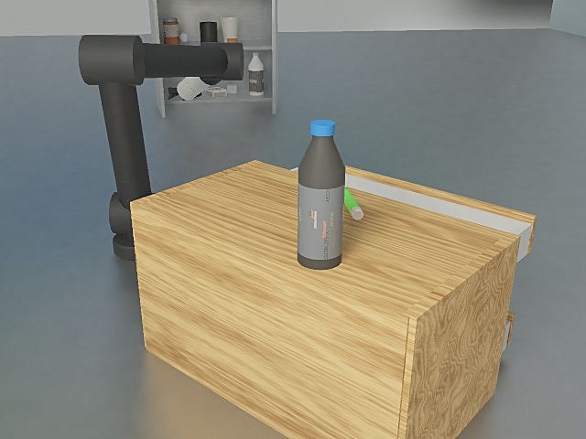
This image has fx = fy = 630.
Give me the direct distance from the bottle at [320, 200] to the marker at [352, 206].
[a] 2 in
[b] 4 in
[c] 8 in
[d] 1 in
c
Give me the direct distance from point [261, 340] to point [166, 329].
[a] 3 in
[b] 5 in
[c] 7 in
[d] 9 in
d
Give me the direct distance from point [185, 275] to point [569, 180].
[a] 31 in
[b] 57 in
b
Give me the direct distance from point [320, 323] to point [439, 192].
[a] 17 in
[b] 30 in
a
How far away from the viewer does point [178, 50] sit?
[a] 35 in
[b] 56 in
b
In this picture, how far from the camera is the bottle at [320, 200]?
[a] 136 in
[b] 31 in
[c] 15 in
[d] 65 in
b
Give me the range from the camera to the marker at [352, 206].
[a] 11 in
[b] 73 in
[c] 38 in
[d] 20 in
c
